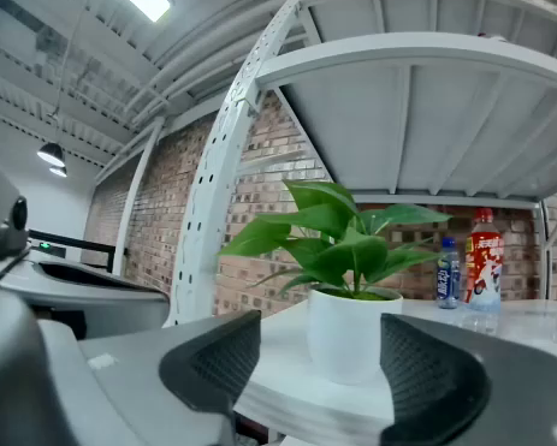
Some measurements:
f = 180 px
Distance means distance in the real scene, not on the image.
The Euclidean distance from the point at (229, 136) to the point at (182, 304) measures 21.0 centimeters.
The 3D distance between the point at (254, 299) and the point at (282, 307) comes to 15.6 centimeters.
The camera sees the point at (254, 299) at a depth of 87.3 centimeters.
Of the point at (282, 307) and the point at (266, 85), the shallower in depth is the point at (266, 85).
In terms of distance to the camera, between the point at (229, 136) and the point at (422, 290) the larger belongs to the point at (422, 290).
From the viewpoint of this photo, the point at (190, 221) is 21.9 centimeters away.
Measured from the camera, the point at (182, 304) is 19.8 centimeters away.
